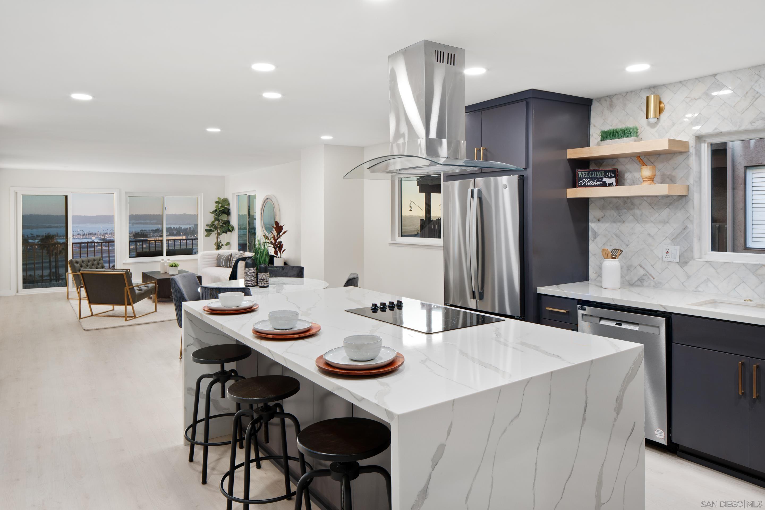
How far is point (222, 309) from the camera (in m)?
2.773
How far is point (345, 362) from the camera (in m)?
1.684
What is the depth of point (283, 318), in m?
2.182
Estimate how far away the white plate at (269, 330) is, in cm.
222.5
